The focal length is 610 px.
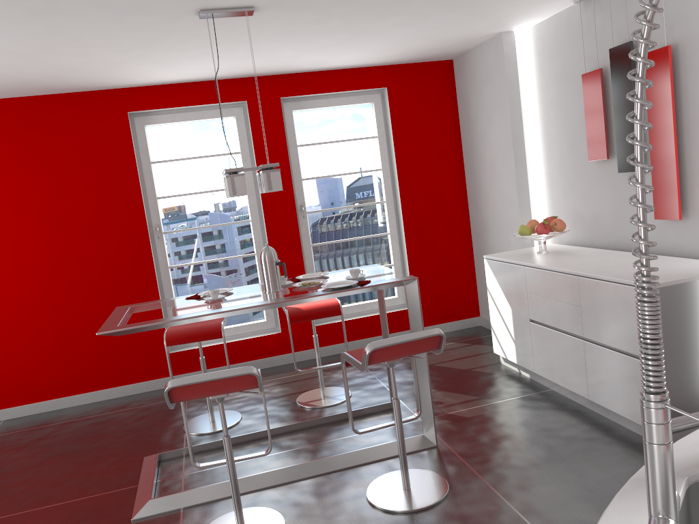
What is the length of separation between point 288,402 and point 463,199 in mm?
2646

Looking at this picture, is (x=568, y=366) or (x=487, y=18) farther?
(x=487, y=18)

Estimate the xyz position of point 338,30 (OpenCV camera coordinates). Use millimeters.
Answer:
(-72, -1576, 4118)

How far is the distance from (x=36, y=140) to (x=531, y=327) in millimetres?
4139

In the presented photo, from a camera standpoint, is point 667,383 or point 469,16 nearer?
point 667,383

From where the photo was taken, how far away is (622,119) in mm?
3877

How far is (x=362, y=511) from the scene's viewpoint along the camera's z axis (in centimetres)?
292

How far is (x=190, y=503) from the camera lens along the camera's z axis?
3.19 m

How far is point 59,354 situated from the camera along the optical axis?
202 inches

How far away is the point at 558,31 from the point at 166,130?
3.29 meters

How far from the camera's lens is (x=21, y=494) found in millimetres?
3602

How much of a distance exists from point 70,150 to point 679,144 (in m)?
4.49

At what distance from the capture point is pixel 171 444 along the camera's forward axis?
4057 millimetres

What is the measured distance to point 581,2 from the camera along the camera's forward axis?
13.7 feet

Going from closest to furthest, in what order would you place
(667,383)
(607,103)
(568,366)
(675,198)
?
(667,383) → (675,198) → (568,366) → (607,103)

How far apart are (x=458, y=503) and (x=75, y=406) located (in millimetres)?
3671

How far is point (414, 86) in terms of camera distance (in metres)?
5.68

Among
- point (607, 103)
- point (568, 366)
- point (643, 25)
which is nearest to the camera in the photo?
point (643, 25)

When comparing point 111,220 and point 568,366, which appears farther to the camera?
point 111,220

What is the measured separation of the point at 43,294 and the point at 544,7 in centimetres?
450

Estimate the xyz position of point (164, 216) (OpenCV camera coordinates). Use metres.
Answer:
(-1.63, -0.40, 5.35)

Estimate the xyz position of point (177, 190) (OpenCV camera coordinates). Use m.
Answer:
(-1.52, -0.63, 5.36)

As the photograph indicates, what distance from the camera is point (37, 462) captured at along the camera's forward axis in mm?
4045
